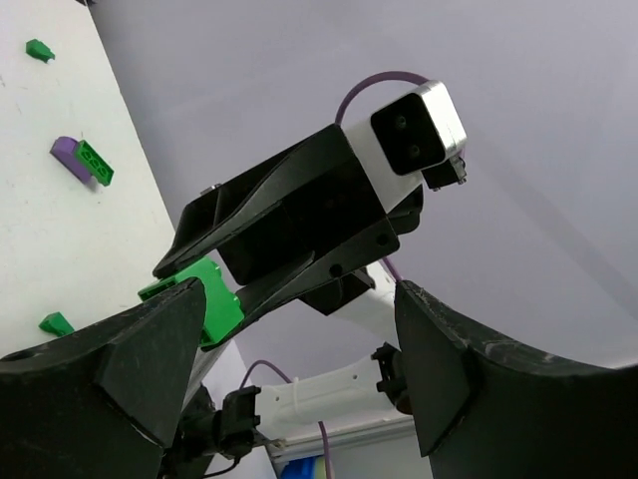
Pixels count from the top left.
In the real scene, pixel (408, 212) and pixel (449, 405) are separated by 9 inches, point to point.
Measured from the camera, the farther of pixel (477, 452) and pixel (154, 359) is pixel (154, 359).
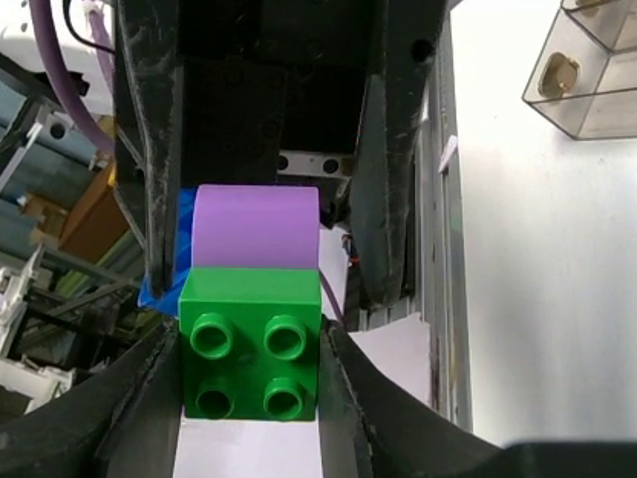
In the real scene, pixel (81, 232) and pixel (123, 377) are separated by 183 inches, point to point.
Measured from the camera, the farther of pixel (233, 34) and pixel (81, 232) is pixel (81, 232).
